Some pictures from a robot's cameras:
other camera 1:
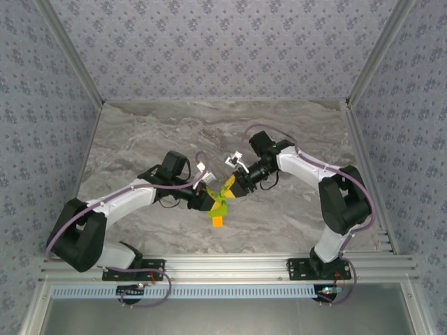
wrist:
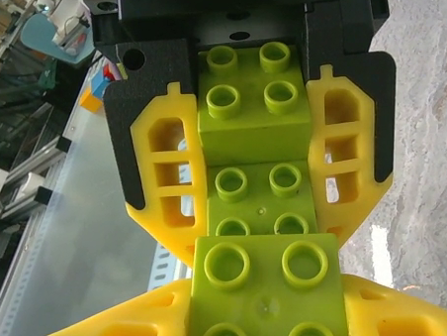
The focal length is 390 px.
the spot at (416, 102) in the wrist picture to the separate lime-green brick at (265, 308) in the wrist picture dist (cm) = 24
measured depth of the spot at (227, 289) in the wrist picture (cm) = 8
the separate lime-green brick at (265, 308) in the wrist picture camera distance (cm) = 8
